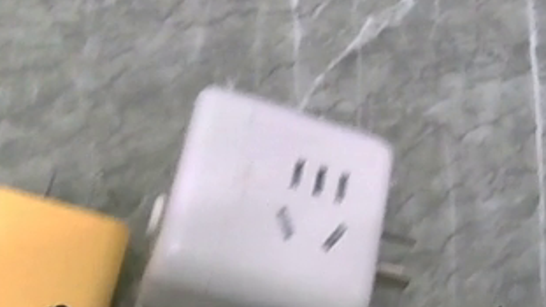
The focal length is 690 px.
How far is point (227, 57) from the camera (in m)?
0.25
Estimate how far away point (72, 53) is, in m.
0.23
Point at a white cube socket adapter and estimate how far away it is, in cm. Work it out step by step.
Pixel: (267, 223)
Endpoints: (167, 195), (378, 248)
Apparent size = sqrt((378 - 167)**2 + (248 - 195)**2) = 218 px
Actual size ~ 5.7 cm
Depth = focal length * actual size / apparent size = 690 * 5.7 / 218 = 18.0 cm
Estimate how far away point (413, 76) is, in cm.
27.1
